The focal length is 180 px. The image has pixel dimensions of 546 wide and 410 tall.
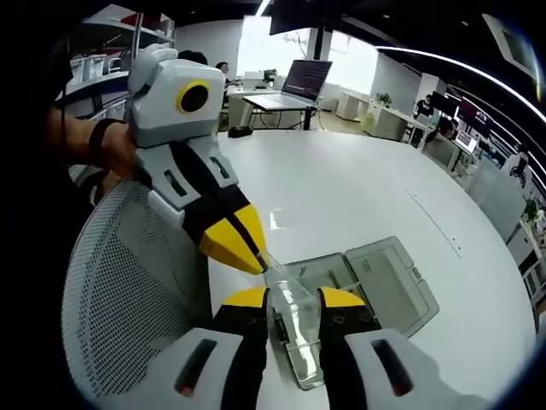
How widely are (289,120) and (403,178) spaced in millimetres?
1273

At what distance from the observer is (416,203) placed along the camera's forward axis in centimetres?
45.6

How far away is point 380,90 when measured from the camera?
3.950m

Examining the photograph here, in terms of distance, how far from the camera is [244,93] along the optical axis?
1.772 m

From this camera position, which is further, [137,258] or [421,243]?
[421,243]

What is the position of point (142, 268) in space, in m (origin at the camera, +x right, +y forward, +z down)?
(-0.173, 0.155, 0.071)

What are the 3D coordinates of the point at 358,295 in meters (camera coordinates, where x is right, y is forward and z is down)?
(0.096, 0.208, 0.116)

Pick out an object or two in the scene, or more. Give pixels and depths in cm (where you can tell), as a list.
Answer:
- clear fixture (363, 286)
- white tabletop (358, 192): 45.0 cm
- divider (287, 301)

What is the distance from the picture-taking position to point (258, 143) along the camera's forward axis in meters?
0.605

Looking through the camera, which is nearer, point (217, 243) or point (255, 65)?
point (217, 243)

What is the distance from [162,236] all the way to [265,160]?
0.376 metres

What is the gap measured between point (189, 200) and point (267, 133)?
2.134 feet

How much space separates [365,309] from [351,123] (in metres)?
4.770

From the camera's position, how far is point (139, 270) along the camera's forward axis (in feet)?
0.493

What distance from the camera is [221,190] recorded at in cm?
13.2

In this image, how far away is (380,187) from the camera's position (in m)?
0.486

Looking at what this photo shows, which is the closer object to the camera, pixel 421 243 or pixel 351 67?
pixel 421 243

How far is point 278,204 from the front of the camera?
37.9 cm
